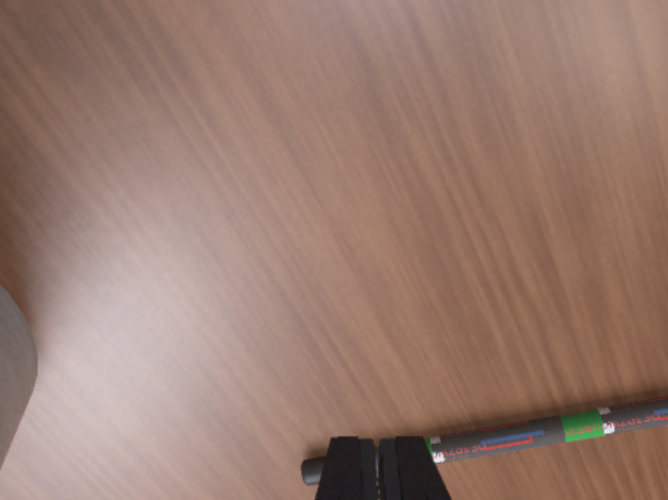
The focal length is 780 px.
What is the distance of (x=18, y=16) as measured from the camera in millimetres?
176

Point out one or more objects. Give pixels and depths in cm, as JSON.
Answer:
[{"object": "pen", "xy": [561, 428], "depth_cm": 24.3}]

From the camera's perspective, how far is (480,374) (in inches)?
9.43

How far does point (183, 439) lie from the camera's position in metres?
0.253

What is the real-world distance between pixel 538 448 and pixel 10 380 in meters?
0.167

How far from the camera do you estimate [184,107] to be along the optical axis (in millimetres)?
189

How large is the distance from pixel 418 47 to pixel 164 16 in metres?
0.058

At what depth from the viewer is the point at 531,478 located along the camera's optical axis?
0.877 ft

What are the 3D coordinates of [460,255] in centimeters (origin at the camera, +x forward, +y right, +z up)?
(21.5, 3.5, -0.2)

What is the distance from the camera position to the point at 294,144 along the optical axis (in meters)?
0.195

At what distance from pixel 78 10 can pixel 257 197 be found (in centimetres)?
6.1

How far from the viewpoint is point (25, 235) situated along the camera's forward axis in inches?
8.19

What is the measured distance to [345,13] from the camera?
17.7 cm

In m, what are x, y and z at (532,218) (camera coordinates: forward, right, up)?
(0.208, 0.053, 0.008)
